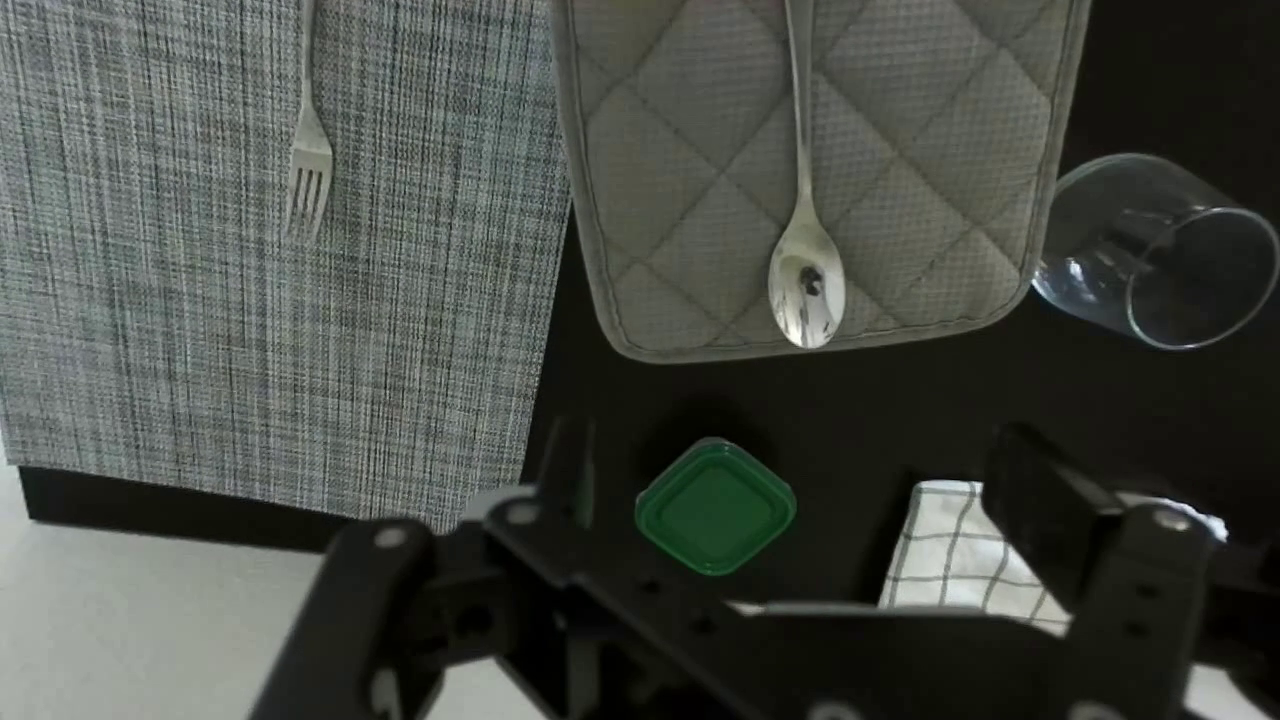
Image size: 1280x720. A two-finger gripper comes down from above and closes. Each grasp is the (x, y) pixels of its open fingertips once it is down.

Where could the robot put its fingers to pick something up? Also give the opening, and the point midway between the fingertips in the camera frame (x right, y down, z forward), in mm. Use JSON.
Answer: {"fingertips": [[742, 295], [864, 264]], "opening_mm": 55, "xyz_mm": [70, -37, 325]}

